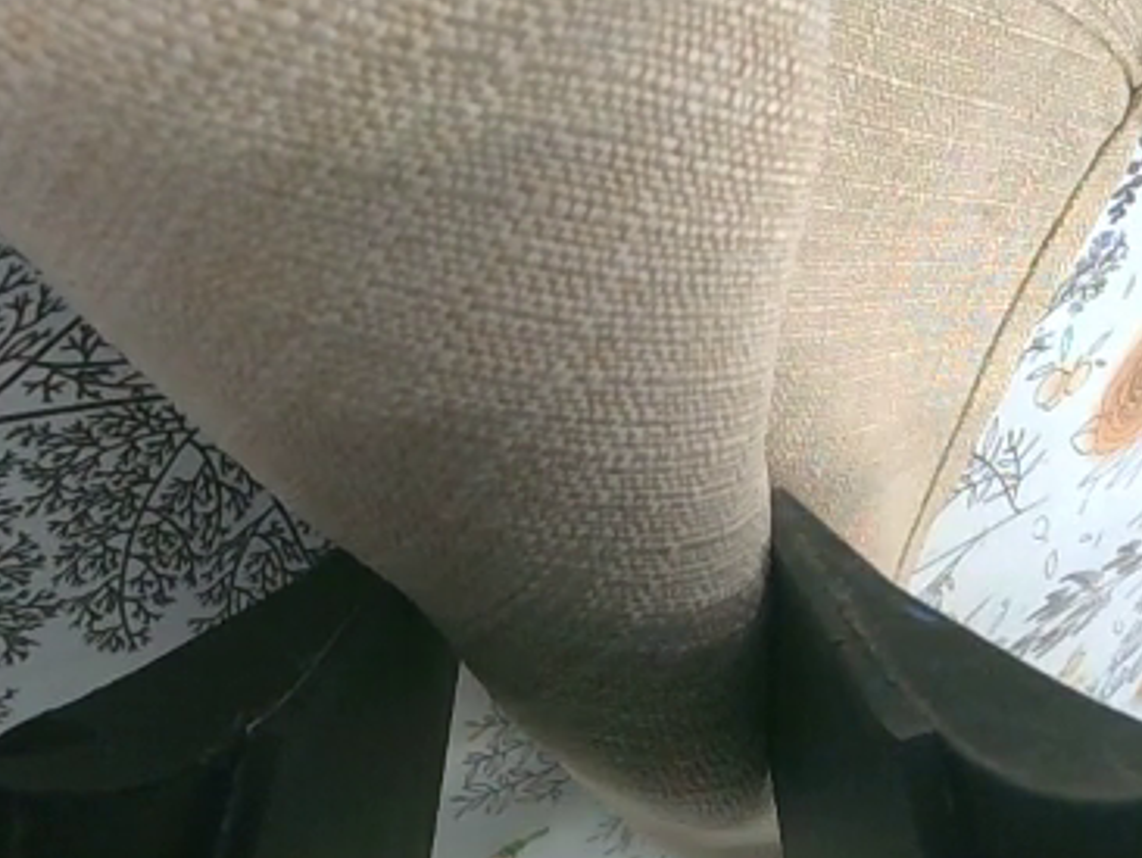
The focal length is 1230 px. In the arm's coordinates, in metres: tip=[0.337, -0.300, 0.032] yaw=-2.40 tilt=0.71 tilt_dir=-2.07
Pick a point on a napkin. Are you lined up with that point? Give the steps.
Napkin: at (950, 129)
Spot straight below the gripper: (538, 452)
Error right in the image ≈ 0.070 m
Error up in the image ≈ 0.026 m
Image right, in the arm's axes = (cos(yaw), sin(yaw)) = (cos(-2.40), sin(-2.40)) = (-0.737, -0.675)
Image up, in the arm's axes = (-sin(yaw), cos(yaw)) = (0.675, -0.737)
Move = error right × image right + error up × image up = 0.070 × (-0.737, -0.675) + 0.026 × (0.675, -0.737) = (-0.034, -0.066) m
Goal = tip + move = (0.337, -0.300) + (-0.034, -0.066) = (0.303, -0.366) m
Length of the move = √((-0.034)² + (-0.066)²) = 0.074 m
Lined up (within 0.02 m)? 0.074 ≥ 0.02, so no
